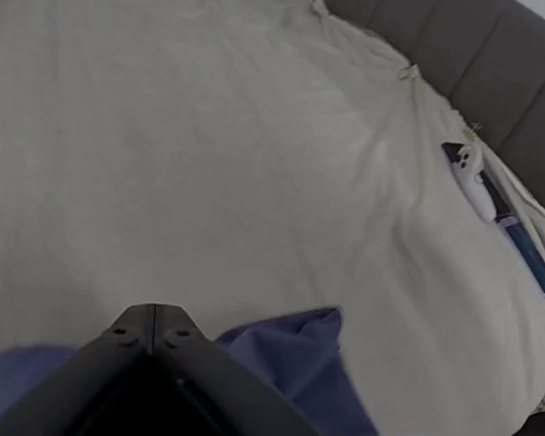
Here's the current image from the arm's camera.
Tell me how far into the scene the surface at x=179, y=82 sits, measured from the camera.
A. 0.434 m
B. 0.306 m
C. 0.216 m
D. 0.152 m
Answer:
A
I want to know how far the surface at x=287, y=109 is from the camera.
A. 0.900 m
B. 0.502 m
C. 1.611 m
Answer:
B
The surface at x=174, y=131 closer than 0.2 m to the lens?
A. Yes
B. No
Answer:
B
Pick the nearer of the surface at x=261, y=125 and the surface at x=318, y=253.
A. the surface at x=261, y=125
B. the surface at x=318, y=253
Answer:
B
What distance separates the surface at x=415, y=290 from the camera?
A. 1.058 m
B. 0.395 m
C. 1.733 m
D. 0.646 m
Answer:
B
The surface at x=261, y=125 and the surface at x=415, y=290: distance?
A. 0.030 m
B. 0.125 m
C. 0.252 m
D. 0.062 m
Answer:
C
